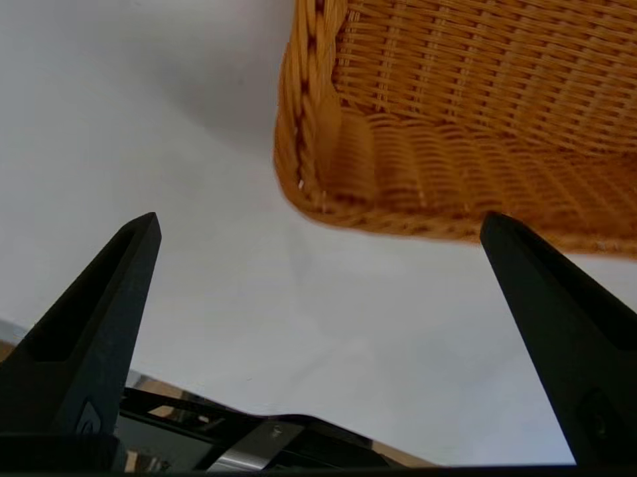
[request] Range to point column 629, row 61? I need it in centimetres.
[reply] 26.8 centimetres
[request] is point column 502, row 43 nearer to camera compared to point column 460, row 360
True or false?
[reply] true
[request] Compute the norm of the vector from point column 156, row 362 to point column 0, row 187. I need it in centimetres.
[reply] 16.2 centimetres
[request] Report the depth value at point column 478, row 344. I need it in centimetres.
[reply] 38.4 centimetres
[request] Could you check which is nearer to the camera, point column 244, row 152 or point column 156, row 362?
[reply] point column 244, row 152
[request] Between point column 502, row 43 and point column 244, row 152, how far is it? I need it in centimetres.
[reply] 16.1 centimetres
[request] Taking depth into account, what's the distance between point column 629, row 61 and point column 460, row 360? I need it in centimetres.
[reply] 25.6 centimetres
